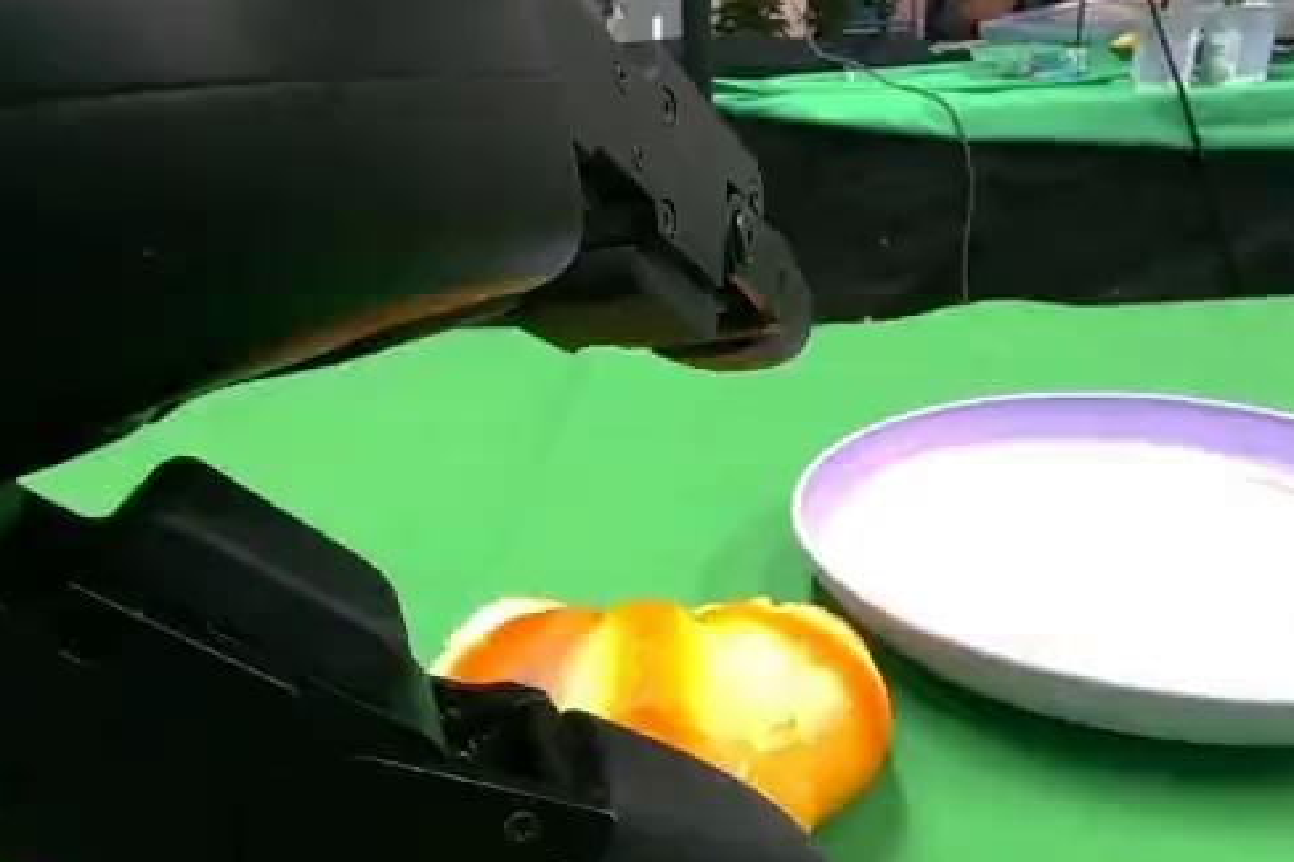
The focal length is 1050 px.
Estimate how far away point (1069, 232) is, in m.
0.91
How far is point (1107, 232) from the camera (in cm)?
90.1
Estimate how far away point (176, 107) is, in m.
0.06
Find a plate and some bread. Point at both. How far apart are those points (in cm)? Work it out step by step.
Plate: pixel (1146, 563), depth ≈ 31.5 cm
Bread: pixel (722, 688), depth ≈ 20.1 cm
Difference across the image ≈ 14.4 cm
Depth difference = 31.5 - 20.1 = 11.4 cm
Straight-line distance = √(difference across the image² + depth difference²) = √(14.4² + 11.4²) = 18.4 cm
